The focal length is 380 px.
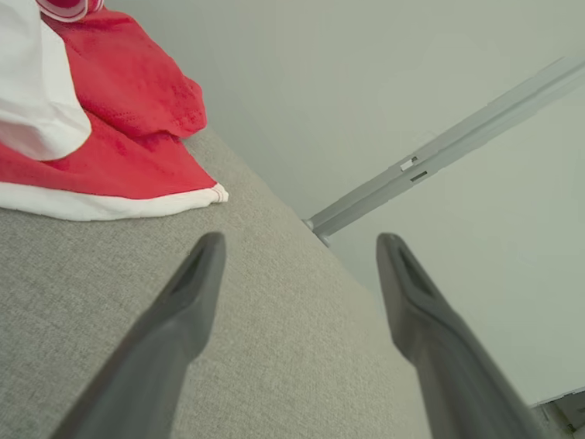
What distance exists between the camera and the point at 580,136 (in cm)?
71.6

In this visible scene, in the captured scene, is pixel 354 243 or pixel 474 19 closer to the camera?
pixel 474 19

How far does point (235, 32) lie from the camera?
640 millimetres

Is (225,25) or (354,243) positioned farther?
(354,243)

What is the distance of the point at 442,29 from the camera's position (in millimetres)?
623

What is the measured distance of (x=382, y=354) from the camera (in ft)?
1.436

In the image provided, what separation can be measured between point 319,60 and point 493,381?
670 millimetres

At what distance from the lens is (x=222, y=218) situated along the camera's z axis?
1.059ft

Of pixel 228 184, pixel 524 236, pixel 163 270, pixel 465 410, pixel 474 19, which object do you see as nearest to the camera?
pixel 465 410

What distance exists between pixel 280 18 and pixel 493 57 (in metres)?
0.369

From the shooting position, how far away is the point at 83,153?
0.708 ft

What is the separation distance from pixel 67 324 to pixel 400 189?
2.351ft

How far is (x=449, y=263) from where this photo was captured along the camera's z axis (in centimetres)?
90.3

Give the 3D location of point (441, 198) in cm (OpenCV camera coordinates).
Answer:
(31.9, -4.6, 80.8)

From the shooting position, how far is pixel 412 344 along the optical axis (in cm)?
7.9

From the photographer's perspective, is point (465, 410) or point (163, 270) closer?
point (465, 410)

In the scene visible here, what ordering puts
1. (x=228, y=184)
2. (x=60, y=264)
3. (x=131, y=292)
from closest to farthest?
(x=60, y=264), (x=131, y=292), (x=228, y=184)

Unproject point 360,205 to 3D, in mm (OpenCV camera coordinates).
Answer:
(150, -32, 827)

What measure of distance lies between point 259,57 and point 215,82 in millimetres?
93

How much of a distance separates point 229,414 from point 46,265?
0.132m

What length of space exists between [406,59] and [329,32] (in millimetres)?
141

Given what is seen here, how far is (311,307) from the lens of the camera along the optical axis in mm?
360

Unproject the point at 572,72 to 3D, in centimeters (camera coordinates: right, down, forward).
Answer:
(49.1, -25.7, 64.9)
